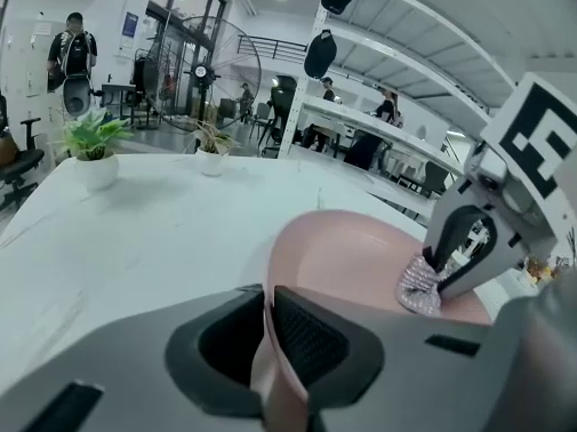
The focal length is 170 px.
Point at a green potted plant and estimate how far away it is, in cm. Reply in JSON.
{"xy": [215, 145], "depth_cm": 24.8}
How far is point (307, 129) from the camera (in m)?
1.87
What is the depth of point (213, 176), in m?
0.30
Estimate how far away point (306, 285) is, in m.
0.14
